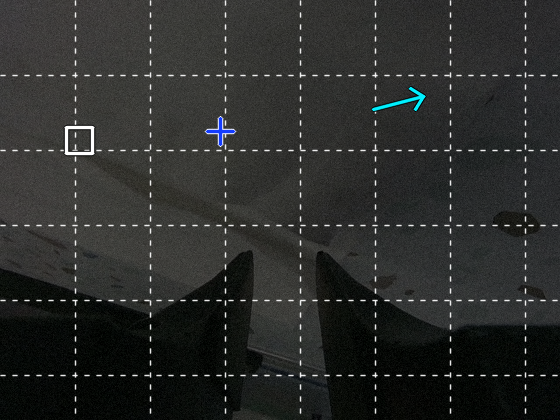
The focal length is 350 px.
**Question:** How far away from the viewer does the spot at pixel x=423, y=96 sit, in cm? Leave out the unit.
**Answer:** 10.4

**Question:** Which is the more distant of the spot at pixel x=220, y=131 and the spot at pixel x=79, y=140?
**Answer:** spot at pixel x=79, y=140

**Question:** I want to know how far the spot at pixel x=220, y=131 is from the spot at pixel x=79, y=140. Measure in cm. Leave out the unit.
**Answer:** 7.4

